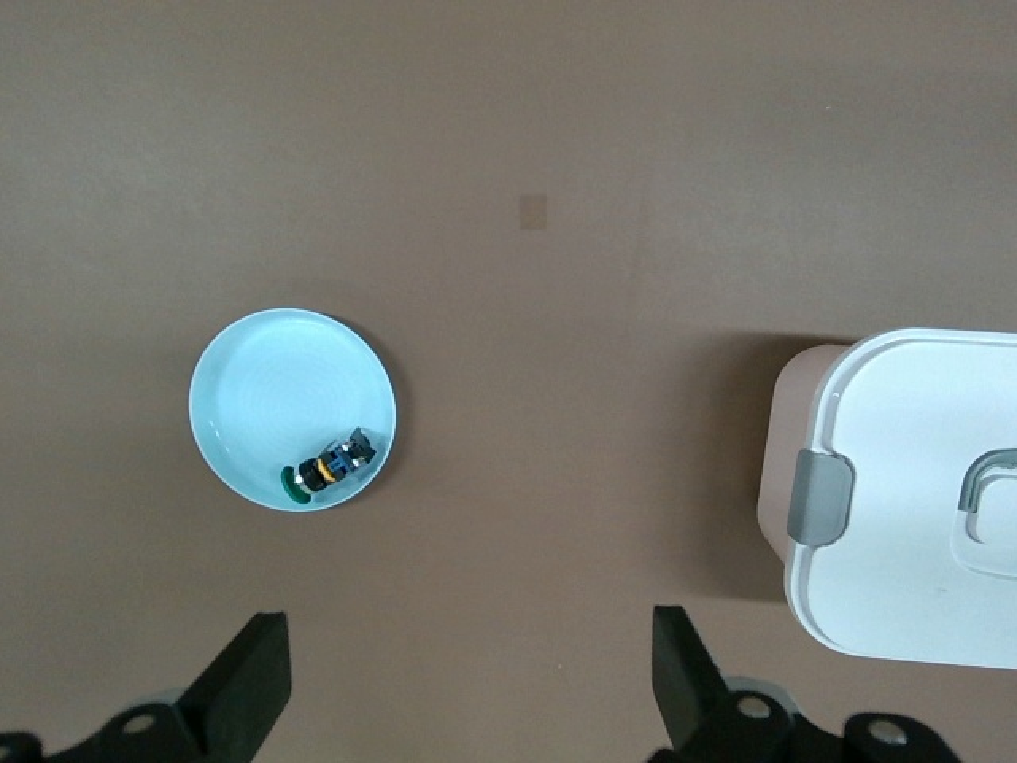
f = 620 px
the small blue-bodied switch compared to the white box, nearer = the white box
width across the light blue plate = 18.5 cm
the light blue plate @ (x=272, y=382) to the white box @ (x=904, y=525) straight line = 51.4 cm
